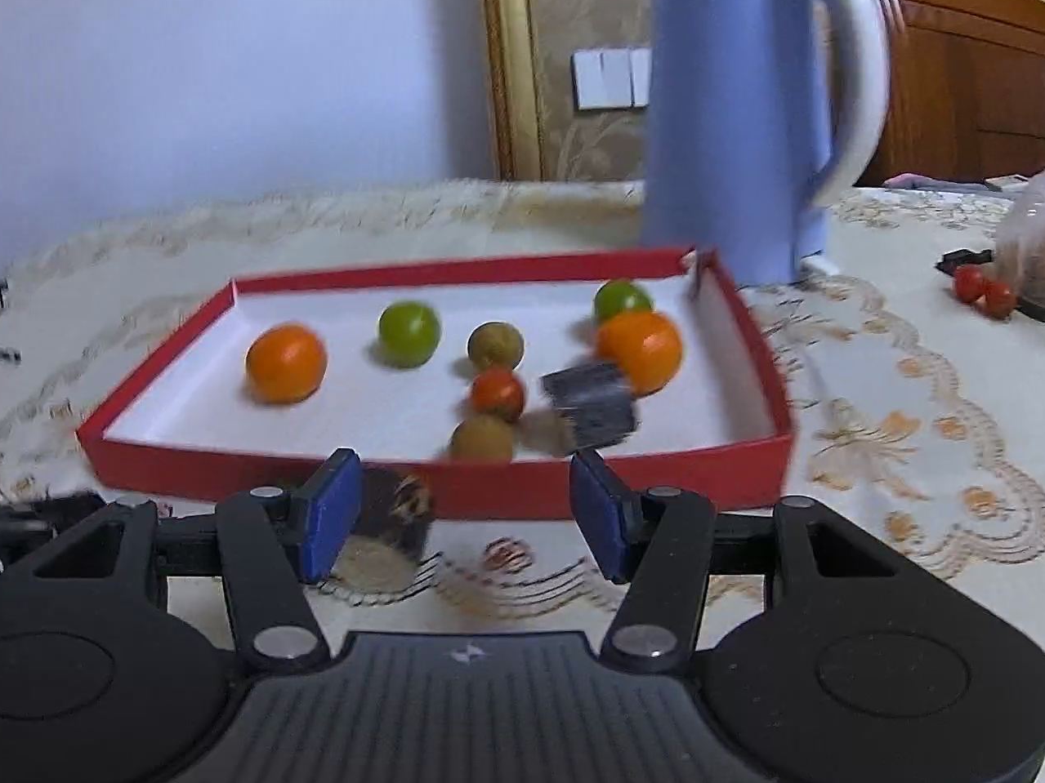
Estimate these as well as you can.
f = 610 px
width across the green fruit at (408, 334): 3 centimeters
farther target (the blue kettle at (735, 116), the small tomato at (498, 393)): The blue kettle
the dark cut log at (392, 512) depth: 19 centimeters
